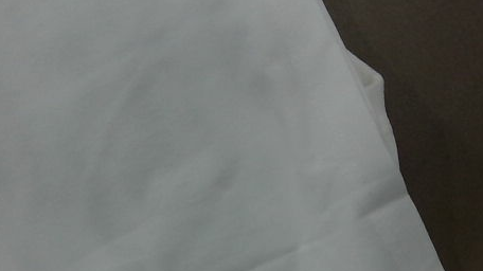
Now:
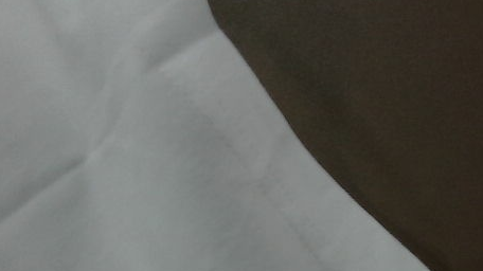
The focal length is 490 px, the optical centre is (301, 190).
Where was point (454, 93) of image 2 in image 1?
out of view
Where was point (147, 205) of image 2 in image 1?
out of view
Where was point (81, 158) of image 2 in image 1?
[296, 246]
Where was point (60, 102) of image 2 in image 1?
[290, 207]
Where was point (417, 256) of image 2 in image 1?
out of view
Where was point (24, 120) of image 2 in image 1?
[265, 214]
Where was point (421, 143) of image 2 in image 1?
out of view
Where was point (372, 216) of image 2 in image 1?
out of view
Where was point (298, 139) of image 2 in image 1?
[441, 263]
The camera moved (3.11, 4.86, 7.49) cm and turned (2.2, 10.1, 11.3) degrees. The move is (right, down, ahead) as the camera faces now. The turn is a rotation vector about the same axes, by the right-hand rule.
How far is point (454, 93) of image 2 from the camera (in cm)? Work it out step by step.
In image 1: out of view, so can't triangulate
Depth by eye ~ 15.9 cm
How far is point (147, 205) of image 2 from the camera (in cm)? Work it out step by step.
In image 1: out of view, so can't triangulate
Depth by eye ~ 14.9 cm
